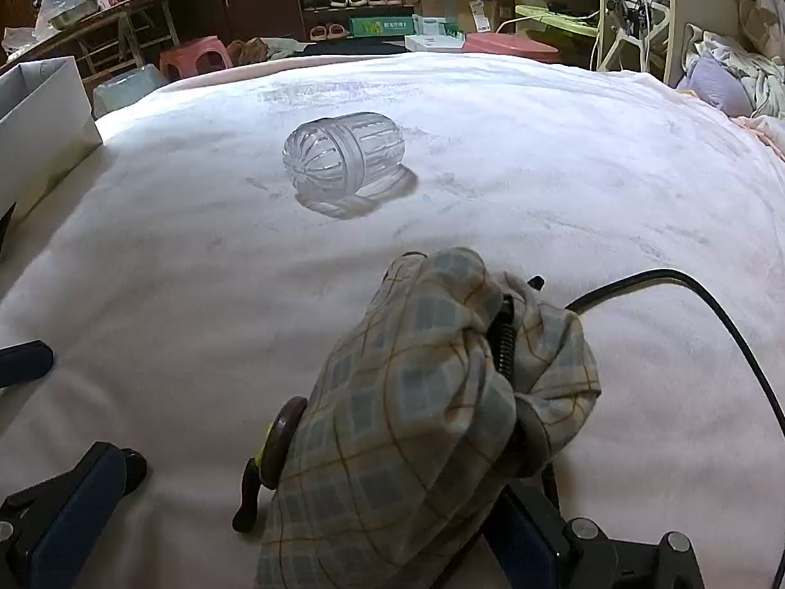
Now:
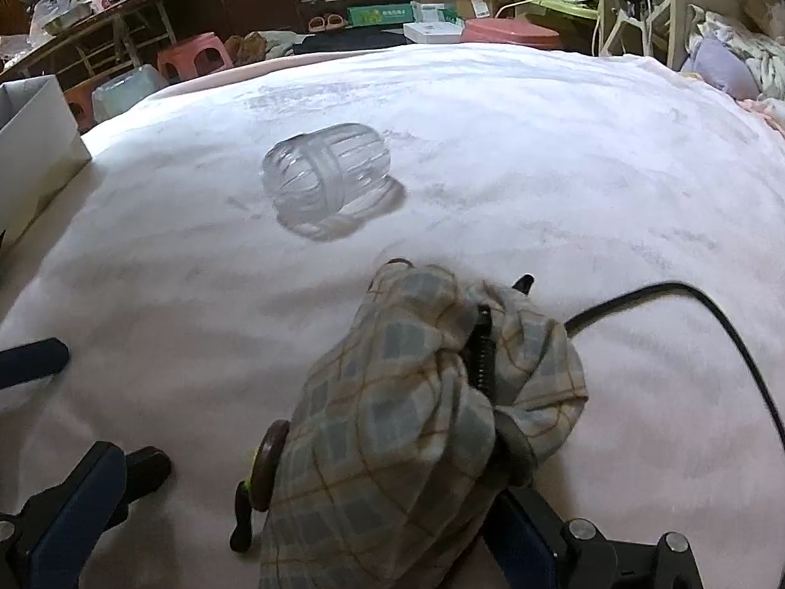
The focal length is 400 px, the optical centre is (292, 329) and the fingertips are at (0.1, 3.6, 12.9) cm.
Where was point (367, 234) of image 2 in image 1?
[383, 214]
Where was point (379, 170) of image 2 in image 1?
[393, 158]
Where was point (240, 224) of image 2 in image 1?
[259, 202]
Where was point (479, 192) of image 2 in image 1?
[486, 184]
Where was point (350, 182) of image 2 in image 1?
[368, 165]
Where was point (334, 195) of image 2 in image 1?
[354, 175]
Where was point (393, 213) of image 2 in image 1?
[406, 197]
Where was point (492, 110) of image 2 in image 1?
[495, 112]
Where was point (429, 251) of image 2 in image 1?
[442, 232]
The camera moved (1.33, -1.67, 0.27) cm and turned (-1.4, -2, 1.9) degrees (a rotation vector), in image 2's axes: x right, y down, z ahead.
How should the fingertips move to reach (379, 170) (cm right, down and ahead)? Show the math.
Same point in image 1: (393, 158)
Lens distortion: too large to triangulate
Depth ~ 18.6 cm
Right of the camera ~ 4.4 cm
Down from the camera ~ -8.0 cm
From the fingertips = (right, down, depth) - fingertips = (4.4, -8.0, 18.6) - (0.1, 3.6, 12.9) = (4.3, -11.6, 5.7) cm
Would the fingertips close on that exact spot? no
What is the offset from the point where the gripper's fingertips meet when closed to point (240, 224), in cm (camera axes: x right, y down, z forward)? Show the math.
Same point in image 1: (259, 202)
Lens distortion: small
Without the rotation = (259, 202) rotated by (1.4, 2, -1.9) degrees = (268, 192)
Shift in y = 192 - 224 = -32 px
Pixels from centre = 192 - 329 = -137 px
Depth = (focal length * move down - pixels from centre * move ahead) / shift = (400 * (-1.67) - (-137) * 0.27) / (-32) = (-668 - (-36.99)) / (-32) = -631.01 / (-32) = 19.7 cm
Right of the camera = (x - centre x) * depth / focal length = (240 - 292) * 19.7 / 400 = -2.6 cm
Down from the camera = (y - centre y) * depth / focal length = (224 - 329) * 19.7 / 400 = -5.2 cm
From the fingertips = (right, down, depth) - fingertips = (-2.6, -5.2, 19.7) - (0.1, 3.6, 12.9) = (-2.7, -8.8, 6.8) cm
Would the fingertips close on that exact spot? no
